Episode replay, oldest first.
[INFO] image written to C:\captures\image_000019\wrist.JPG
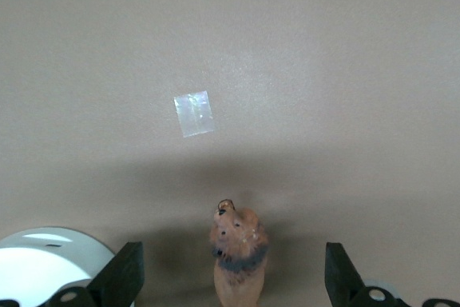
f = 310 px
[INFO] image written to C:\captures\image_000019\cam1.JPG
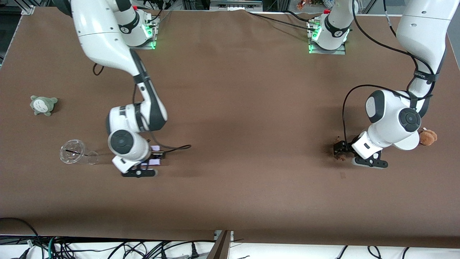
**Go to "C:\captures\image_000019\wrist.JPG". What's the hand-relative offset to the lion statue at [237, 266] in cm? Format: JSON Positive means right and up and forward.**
{"right_cm": 0.1, "up_cm": -0.6, "forward_cm": -0.5}

